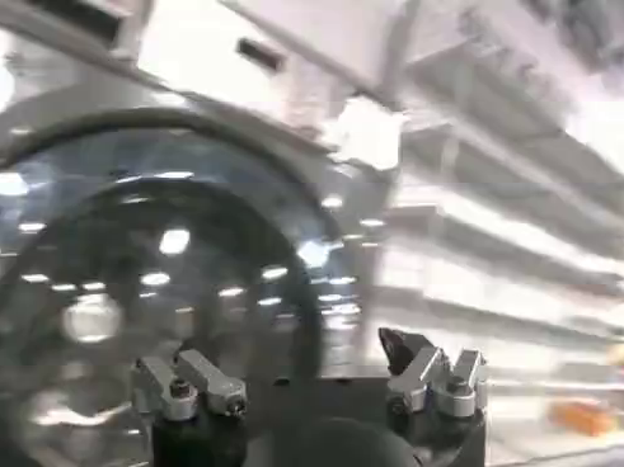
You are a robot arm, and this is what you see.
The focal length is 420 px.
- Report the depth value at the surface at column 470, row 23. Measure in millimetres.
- 2381mm
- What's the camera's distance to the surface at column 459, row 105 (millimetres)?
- 2112mm
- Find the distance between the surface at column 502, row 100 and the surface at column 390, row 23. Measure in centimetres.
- 64.3cm
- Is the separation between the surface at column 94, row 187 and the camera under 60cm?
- yep
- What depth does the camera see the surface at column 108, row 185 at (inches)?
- 18.0in
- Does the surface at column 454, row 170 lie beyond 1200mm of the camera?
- yep
